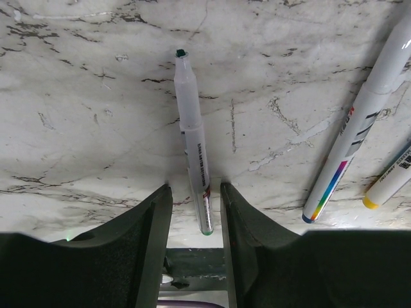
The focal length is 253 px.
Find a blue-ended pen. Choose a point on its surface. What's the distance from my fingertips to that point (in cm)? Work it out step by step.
Where the fingertips would meet: pixel (195, 188), depth ≈ 14.9 cm
Blue-ended pen: pixel (359, 128), depth ≈ 10.1 cm
Forward = object depth - fingertip depth = 10.1 - 14.9 = -4.8 cm
Right of the fingertips ≈ 6.9 cm
Down from the fingertips ≈ -3.0 cm
Distance = √(forward² + right² + down²) = √((-4.8)² + 6.9² + (-3.0)²) = 8.9 cm
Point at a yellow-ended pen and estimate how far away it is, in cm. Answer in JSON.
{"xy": [386, 184], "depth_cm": 13.4}
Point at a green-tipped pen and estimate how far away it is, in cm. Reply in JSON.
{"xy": [190, 135], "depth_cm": 10.7}
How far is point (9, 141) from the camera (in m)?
0.118
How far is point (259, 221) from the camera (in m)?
0.088
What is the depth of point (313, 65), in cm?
9.1
